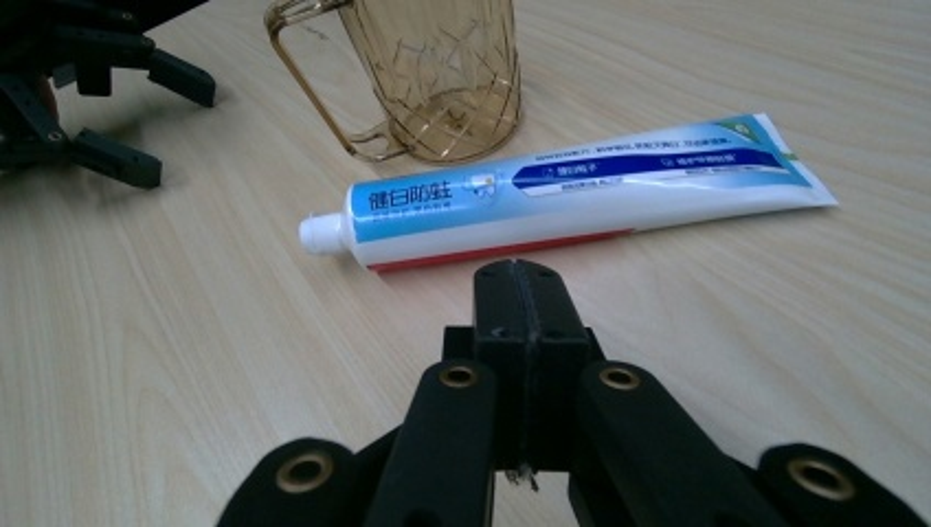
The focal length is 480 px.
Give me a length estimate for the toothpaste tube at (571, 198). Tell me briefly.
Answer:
208 mm.
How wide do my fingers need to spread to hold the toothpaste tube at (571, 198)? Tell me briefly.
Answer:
Close to 36 mm.
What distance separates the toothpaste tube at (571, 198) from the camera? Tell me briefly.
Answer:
183 mm, roughly.
